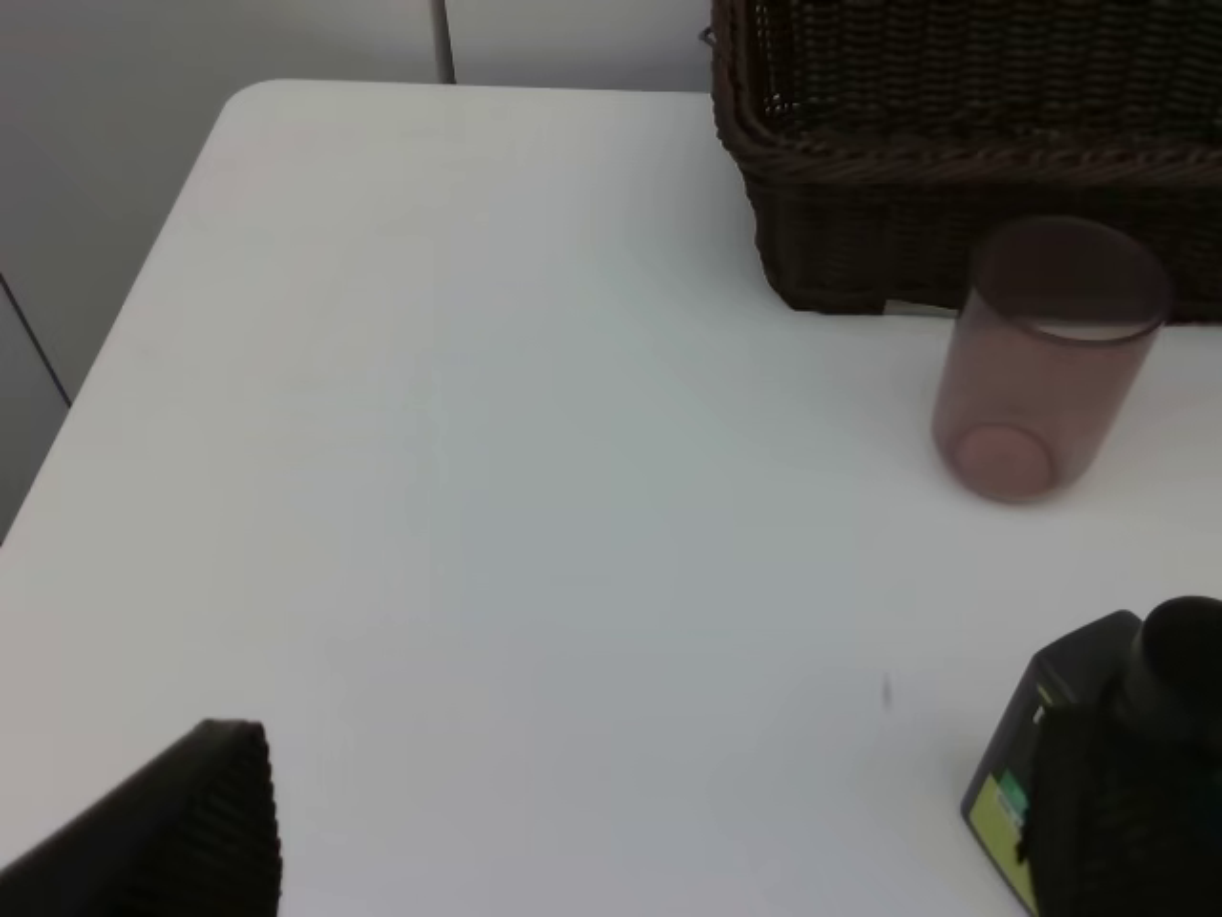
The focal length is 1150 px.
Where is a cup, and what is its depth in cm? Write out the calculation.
Location: (1041, 363)
Edges: (1011, 504), (1087, 222)
Size in the image = √((1087 − 1011)² + (504 − 222)²) = 292 px
True size ≈ 11.0 cm
Distance = focal length × true size ÷ size in the image = 1150 × 11.0 ÷ 292 = 43.3 cm
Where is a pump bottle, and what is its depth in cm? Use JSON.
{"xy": [1083, 669], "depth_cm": 29.9}
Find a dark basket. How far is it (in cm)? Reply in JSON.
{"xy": [972, 151], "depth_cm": 45.0}
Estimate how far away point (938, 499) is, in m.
0.461
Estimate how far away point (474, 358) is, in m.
0.512
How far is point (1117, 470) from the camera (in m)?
0.471
